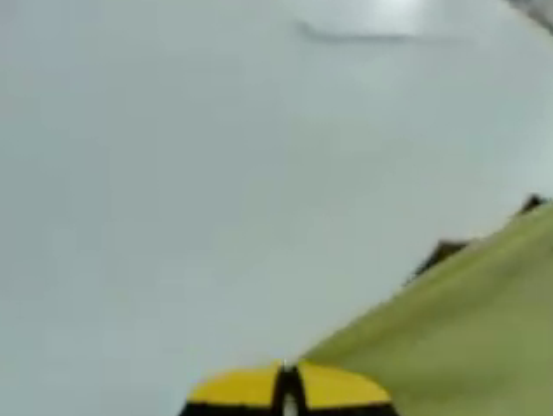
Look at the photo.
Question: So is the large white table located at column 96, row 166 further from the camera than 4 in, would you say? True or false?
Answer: true

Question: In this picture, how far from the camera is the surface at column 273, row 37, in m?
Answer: The distance between the lens and the surface at column 273, row 37 is 0.361 m.

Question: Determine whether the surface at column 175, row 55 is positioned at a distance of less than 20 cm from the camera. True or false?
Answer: false

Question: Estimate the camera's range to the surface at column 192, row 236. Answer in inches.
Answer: The estimated depth of the surface at column 192, row 236 from the camera is 8.1 in.

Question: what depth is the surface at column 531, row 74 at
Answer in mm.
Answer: From the viewpoint of this photo, the surface at column 531, row 74 is 439 mm away.

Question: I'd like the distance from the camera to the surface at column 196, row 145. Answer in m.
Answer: Along the camera's viewing axis, the surface at column 196, row 145 is 0.249 m out.

